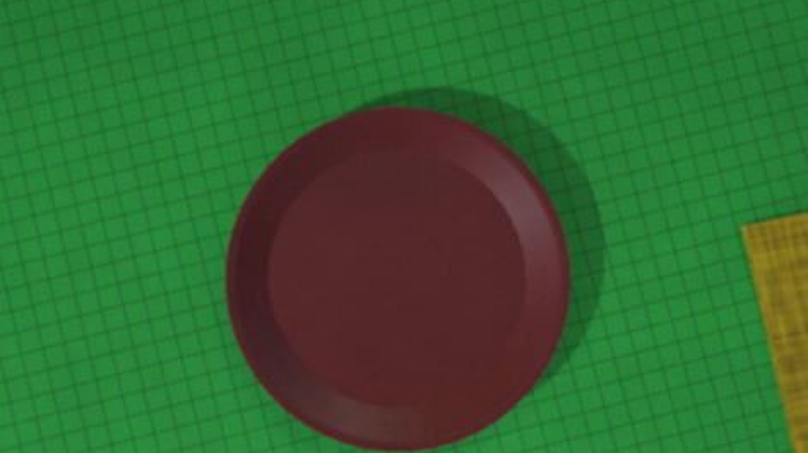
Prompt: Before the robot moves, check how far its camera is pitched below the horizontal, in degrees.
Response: 85 degrees

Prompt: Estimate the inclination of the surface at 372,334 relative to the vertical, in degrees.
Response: 90 degrees

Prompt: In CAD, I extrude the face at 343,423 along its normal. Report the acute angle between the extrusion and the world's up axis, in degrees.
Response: 30 degrees

